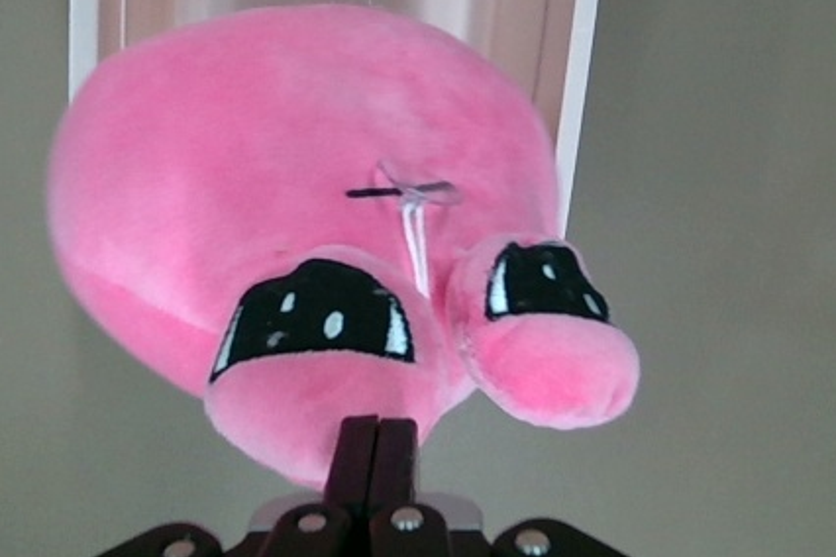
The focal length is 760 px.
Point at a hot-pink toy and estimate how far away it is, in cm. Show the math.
Pixel: (303, 199)
Edges: (74, 294), (555, 187)
Size in the image = √((555 − 74)² + (294 − 187)²) = 493 px
True size ≈ 15.1 cm
Distance = focal length × true size / size in the image = 760 × 15.1 / 493 = 23.3 cm
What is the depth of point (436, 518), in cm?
11.8
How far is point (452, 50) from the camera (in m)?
0.252
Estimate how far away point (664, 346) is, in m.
0.568
